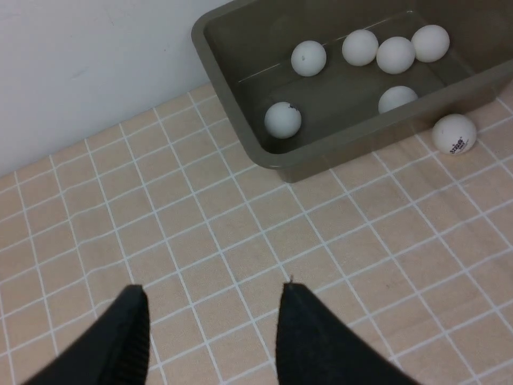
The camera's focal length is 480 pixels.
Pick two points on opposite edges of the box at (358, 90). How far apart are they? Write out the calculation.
Real size ≈ 28.3 cm
Edges: (215, 90), (499, 90)
Apparent size = 499 - 215 = 284 px
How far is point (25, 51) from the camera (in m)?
0.499
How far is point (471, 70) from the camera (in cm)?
53.5
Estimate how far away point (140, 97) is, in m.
0.604
